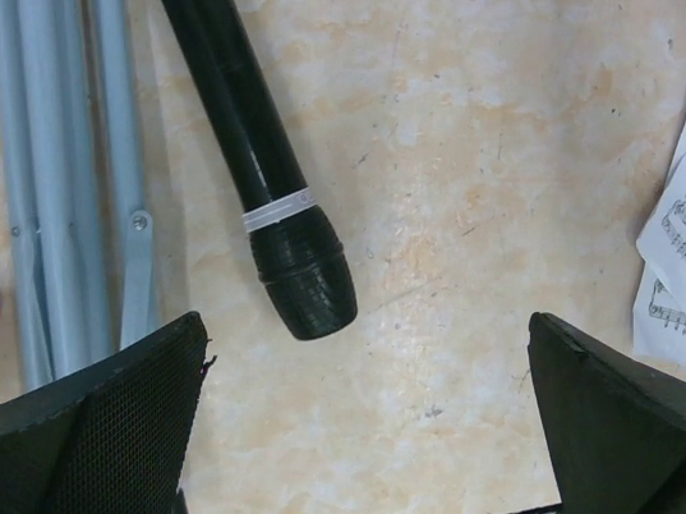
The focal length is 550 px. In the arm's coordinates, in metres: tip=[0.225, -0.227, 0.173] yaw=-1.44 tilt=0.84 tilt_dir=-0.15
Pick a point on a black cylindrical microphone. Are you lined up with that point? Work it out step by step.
Black cylindrical microphone: pixel (304, 274)
Where the gripper would land if lowered vertically: (293, 278)
Gap right in the image: about 0.005 m
Gap up in the image: about 0.002 m
Image right, in the arm's axes = (cos(yaw), sin(yaw)) = (cos(-1.44), sin(-1.44)) = (0.130, -0.991)
Image up, in the arm's axes = (-sin(yaw), cos(yaw)) = (0.991, 0.130)
Move = gap right * image right + gap up * image up = 0.005 * (0.130, -0.991) + 0.002 * (0.991, 0.130) = (0.003, -0.005) m
Goal = tip + move = (0.225, -0.227) + (0.003, -0.005) = (0.228, -0.232) m
Length of the move = sqrt(0.003^2 + (-0.005)^2) = 0.006 m
Lined up (within 0.02 m)? 0.006 < 0.02, so yes
